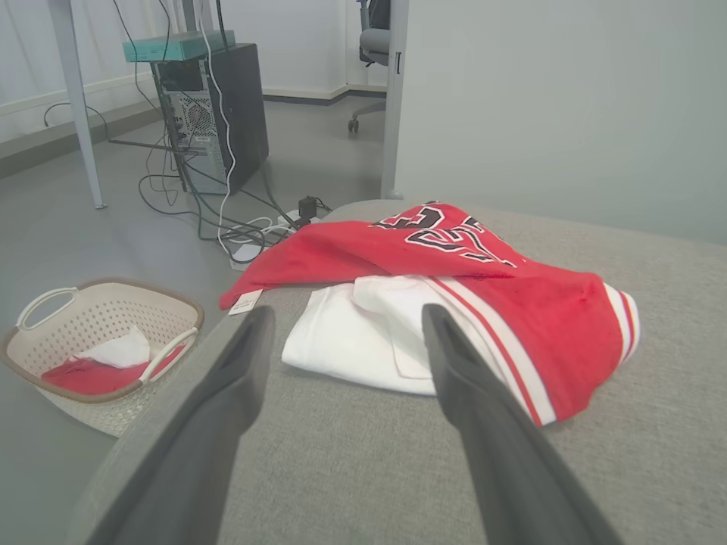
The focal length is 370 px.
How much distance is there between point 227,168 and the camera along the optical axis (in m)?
1.32

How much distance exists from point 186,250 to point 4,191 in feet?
2.66

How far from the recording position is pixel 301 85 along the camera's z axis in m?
2.44

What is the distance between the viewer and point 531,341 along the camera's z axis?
210 millimetres

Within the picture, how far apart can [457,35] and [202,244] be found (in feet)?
3.00

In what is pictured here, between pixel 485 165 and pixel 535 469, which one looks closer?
pixel 535 469

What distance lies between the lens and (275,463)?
20.8 cm

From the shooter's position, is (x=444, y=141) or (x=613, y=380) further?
(x=444, y=141)

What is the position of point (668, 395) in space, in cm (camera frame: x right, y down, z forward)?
(18.7, 7.6, 23.0)

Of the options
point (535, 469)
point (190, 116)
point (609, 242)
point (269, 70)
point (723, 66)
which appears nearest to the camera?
point (535, 469)

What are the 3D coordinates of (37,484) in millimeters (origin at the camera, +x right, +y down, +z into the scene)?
(-522, 340, 566)

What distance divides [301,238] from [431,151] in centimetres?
41.4

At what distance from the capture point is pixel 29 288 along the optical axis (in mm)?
972

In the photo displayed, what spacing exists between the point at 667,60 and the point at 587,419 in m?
0.56

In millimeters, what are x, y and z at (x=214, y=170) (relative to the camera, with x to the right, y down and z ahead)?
(-531, -362, 1303)

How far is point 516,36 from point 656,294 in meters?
0.44

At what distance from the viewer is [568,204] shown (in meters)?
0.67

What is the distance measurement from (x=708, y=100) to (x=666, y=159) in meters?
0.09

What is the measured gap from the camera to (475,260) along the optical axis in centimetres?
26.3

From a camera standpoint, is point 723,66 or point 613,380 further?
point 723,66

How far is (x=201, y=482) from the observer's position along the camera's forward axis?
0.198 ft

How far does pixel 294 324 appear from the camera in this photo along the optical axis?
11.44 inches

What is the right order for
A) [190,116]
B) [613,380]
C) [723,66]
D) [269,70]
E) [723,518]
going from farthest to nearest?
1. [269,70]
2. [190,116]
3. [723,66]
4. [613,380]
5. [723,518]
